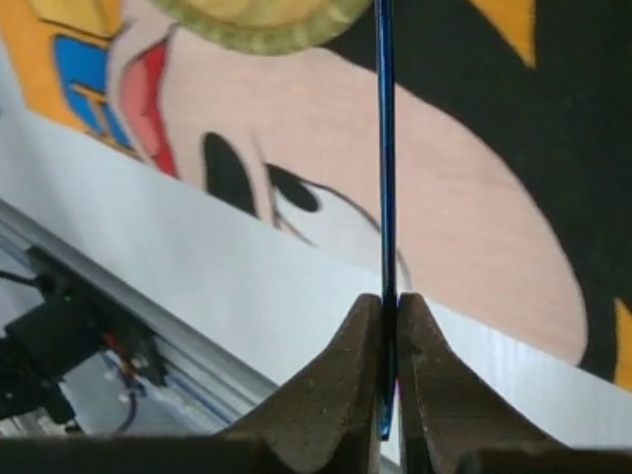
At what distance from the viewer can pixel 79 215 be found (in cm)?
52.1

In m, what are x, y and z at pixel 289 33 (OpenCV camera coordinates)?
(-0.008, -0.060, 0.198)

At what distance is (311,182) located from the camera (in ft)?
0.875

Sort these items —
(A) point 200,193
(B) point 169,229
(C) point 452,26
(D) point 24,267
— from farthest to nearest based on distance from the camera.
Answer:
(D) point 24,267, (B) point 169,229, (A) point 200,193, (C) point 452,26

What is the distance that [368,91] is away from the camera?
21.5cm

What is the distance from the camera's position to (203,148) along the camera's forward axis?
1.045 feet

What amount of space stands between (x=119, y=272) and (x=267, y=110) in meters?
0.306

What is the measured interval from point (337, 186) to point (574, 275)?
98 millimetres

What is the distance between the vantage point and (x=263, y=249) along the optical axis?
0.332 m

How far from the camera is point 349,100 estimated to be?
22.4cm

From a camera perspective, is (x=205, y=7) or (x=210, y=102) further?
(x=210, y=102)

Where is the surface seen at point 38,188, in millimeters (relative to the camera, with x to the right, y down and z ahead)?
(-217, -39, 562)

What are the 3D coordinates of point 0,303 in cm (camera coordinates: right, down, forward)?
(-39.0, 8.2, 90.0)

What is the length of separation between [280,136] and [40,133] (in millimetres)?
277

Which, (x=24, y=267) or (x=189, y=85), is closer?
(x=189, y=85)

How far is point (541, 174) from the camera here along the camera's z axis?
0.181 meters

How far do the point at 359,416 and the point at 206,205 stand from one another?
0.904 feet

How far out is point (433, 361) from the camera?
0.337ft

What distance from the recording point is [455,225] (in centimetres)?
21.9

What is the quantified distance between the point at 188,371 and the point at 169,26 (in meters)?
0.319

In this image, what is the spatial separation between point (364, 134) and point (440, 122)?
3.5 cm

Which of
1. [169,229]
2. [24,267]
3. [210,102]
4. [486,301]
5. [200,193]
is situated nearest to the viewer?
[486,301]
